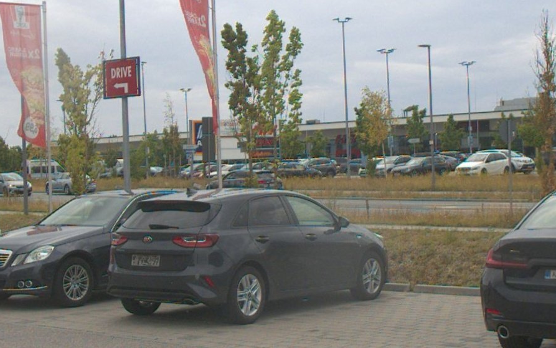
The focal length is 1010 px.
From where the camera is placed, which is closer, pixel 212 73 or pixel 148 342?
pixel 148 342

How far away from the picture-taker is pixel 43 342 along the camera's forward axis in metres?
10.2

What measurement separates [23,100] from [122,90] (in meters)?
11.0

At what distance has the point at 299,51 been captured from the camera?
2039 cm

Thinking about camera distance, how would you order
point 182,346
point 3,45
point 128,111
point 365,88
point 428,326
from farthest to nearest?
point 365,88 > point 3,45 > point 128,111 > point 428,326 > point 182,346

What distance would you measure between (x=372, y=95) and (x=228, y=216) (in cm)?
4595

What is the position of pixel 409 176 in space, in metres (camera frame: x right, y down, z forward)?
(8.06, 0.12, 62.13)

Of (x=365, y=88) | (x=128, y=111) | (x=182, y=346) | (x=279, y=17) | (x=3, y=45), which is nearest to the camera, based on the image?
(x=182, y=346)

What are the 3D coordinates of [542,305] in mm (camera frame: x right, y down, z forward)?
(2063, 980, 7944)

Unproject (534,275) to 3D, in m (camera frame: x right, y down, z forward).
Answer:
(2.03, 0.76, 8.05)

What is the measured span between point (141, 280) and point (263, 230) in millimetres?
1505

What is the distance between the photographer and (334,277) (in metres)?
12.5

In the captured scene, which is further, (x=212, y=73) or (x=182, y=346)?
(x=212, y=73)

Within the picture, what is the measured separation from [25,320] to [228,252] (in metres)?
2.80

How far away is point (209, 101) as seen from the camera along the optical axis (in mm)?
22453

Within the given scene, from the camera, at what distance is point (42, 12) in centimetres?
2905

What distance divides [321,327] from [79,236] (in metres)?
3.95

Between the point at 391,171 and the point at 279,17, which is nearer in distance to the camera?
the point at 279,17

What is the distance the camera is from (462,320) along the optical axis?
11.2 metres

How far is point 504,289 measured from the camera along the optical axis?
8.11 metres

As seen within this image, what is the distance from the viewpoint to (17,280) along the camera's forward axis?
12743 mm

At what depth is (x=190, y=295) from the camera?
10859mm

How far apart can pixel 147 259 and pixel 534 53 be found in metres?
18.0
